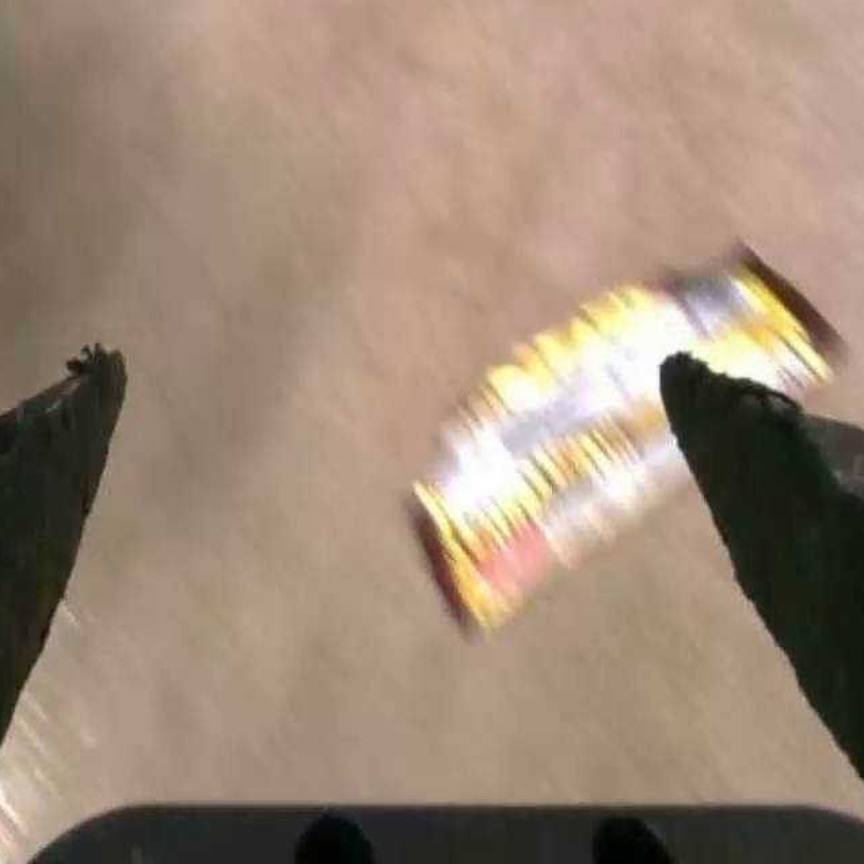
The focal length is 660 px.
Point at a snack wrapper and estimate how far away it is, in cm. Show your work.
Pixel: (559, 452)
Opposite edges: (428, 546), (785, 281)
Size in pixels = √((785 − 428)² + (546 − 281)²) = 445 px
Physical size ≈ 20.2 cm
Distance = focal length × physical size / size in pixels = 660 × 20.2 / 445 = 30.0 cm
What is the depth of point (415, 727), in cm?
26.8
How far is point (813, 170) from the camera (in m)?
0.360
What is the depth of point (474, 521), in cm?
29.6
